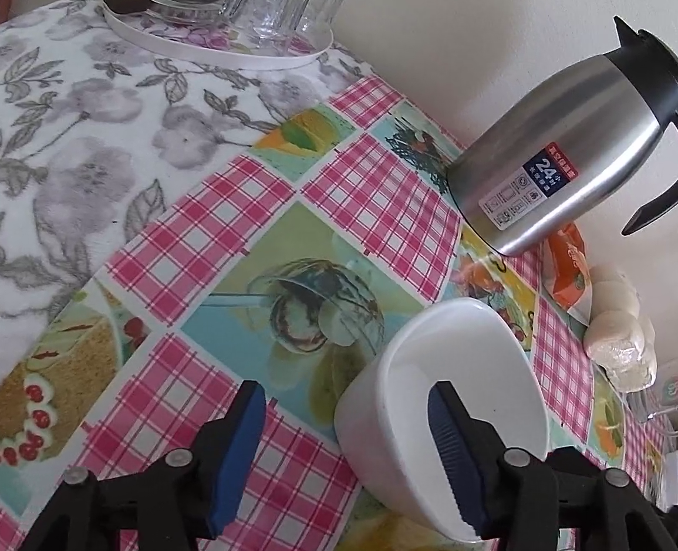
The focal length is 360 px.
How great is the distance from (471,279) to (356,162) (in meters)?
0.134

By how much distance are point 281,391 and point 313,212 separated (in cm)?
11.9

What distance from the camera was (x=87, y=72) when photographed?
197 millimetres

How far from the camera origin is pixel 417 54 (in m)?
0.386

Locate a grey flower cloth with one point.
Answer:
(23, 140)

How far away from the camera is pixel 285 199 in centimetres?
22.8

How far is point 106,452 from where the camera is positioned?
11.6cm

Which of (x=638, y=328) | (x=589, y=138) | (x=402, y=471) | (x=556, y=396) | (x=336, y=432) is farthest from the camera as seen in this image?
(x=638, y=328)

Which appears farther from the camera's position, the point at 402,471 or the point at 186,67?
the point at 186,67

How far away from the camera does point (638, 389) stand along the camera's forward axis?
1.112ft

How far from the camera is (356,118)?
320 mm

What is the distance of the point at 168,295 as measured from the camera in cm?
16.4

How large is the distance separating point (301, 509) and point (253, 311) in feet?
0.337

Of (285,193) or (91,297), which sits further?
(285,193)

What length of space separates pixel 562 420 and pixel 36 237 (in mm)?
421

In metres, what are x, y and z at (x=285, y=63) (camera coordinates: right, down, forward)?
(-0.051, -0.202, 0.297)

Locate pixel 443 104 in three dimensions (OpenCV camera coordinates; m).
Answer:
(0.132, -0.220, 0.411)

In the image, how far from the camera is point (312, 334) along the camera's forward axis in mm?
194
